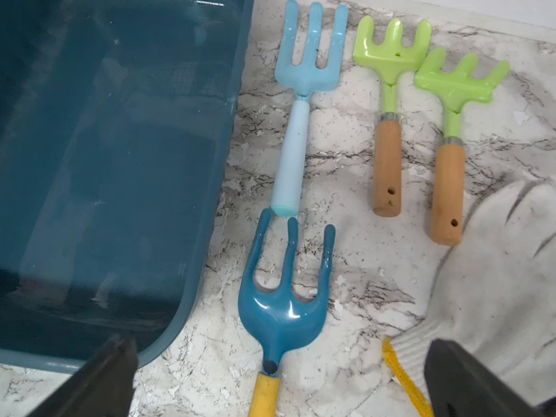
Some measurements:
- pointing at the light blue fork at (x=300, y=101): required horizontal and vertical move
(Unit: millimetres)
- 24 mm right, 12 mm up
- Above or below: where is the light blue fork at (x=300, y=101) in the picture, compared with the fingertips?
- above
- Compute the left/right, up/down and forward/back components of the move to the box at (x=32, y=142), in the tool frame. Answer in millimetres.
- 233 mm left, 23 mm down, 229 mm forward
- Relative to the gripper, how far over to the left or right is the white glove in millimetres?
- 197 mm right
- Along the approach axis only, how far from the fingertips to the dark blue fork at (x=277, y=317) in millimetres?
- roughly 117 mm
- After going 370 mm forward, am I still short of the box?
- no
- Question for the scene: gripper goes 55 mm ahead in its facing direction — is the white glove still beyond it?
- yes
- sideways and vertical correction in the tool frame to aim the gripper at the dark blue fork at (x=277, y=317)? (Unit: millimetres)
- 3 mm right, 114 mm down
